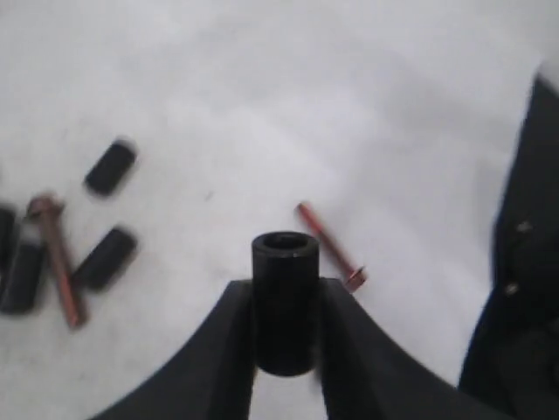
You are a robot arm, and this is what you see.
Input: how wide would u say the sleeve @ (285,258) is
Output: 1.5 centimeters
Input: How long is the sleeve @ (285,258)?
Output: 3.6 centimeters
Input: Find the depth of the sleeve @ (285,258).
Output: 10.0 centimeters
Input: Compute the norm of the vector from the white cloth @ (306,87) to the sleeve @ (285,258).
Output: 19.8 centimeters
